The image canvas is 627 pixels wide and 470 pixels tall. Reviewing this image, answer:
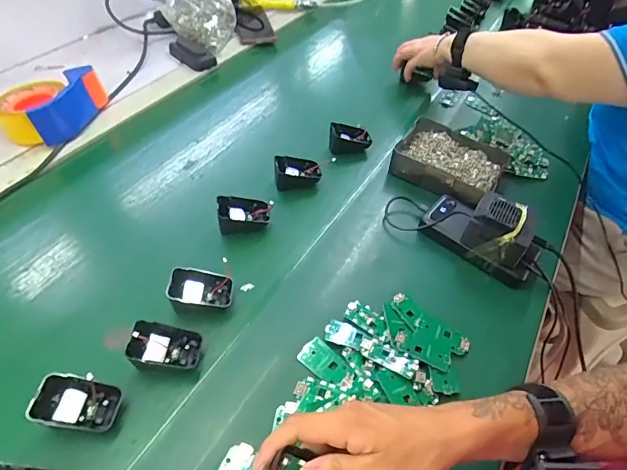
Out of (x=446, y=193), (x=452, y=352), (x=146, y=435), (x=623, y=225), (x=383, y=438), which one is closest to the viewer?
(x=383, y=438)

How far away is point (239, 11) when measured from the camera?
44.28 inches

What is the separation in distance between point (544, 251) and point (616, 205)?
0.31 metres

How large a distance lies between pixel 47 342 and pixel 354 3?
41.39 inches

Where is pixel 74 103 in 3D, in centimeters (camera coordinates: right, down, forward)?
(-36.4, -20.2, 71.9)

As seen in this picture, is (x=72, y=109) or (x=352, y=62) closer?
(x=72, y=109)

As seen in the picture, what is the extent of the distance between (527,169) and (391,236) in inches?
11.69

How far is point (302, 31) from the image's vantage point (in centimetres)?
119.9

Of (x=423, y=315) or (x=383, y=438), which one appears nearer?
(x=383, y=438)

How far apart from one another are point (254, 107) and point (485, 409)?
0.64 m

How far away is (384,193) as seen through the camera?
0.68 meters

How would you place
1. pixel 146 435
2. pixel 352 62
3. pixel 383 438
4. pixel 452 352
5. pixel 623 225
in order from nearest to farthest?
pixel 383 438 → pixel 146 435 → pixel 452 352 → pixel 623 225 → pixel 352 62

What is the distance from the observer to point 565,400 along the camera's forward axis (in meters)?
0.35

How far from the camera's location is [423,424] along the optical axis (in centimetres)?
32.5

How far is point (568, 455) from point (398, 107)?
0.86 metres

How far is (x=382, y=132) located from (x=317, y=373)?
84.2cm

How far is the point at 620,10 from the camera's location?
0.88 meters

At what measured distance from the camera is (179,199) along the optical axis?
0.69 meters

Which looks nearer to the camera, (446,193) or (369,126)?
(446,193)

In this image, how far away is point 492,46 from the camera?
2.094ft

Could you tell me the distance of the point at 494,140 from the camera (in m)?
0.74

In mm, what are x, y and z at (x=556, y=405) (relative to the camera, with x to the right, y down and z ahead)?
(199, 139, 352)

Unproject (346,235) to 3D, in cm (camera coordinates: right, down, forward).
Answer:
(4.5, 0.0, 60.4)
